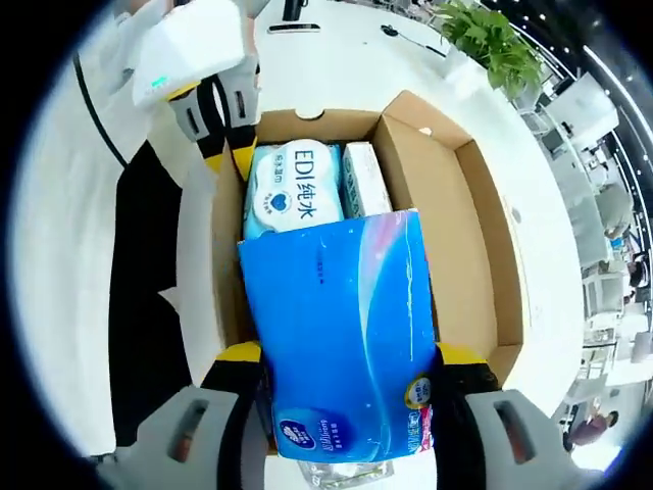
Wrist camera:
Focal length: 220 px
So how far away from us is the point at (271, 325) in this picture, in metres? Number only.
0.086
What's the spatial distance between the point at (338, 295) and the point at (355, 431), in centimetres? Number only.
7.0
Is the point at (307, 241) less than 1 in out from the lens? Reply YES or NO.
NO
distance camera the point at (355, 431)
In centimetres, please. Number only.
7.6
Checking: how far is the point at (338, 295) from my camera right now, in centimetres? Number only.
8.5
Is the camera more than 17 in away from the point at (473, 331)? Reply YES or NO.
NO
